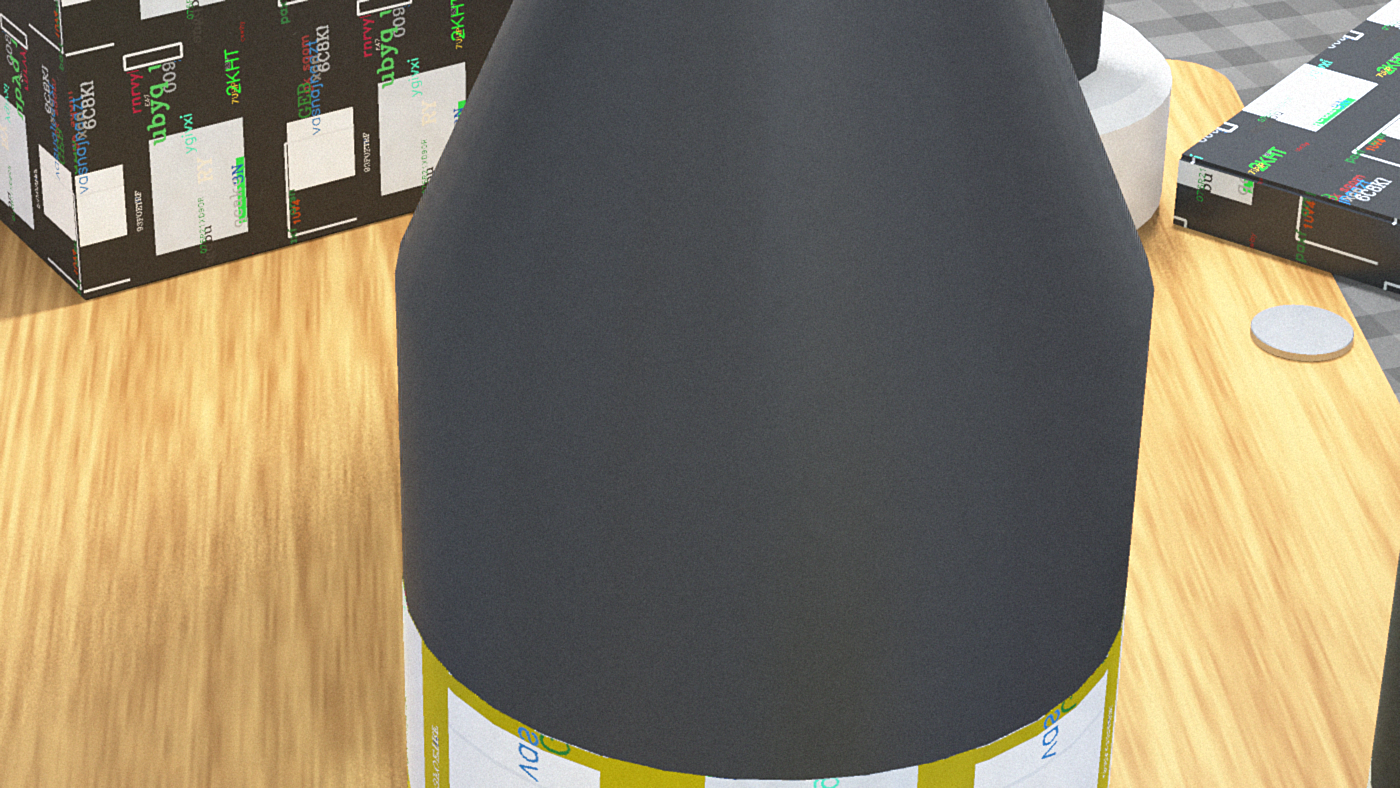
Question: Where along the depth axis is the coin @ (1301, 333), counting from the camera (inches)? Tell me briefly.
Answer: I'd say 28.8 inches.

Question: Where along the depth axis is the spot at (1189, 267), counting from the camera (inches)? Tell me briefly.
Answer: I'd say 30.0 inches.

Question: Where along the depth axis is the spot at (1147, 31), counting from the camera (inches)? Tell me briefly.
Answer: I'd say 34.2 inches.

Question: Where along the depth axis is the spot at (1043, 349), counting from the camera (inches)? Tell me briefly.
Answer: I'd say 13.1 inches.

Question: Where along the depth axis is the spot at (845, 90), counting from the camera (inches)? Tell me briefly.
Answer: I'd say 12.6 inches.

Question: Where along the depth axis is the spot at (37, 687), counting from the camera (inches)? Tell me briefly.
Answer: I'd say 24.3 inches.

